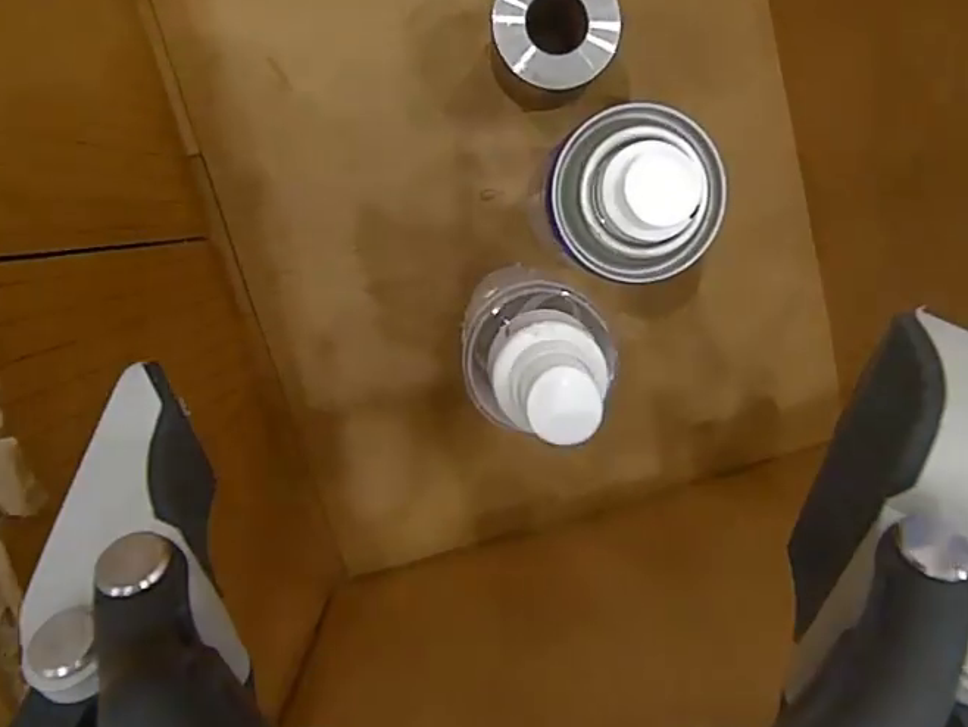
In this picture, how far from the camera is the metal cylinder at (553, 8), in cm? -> approx. 22 centimetres
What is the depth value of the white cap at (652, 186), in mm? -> approx. 164 millimetres
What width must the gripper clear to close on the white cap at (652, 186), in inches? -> approx. 1 inch
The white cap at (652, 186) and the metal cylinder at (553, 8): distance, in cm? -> approx. 8 centimetres
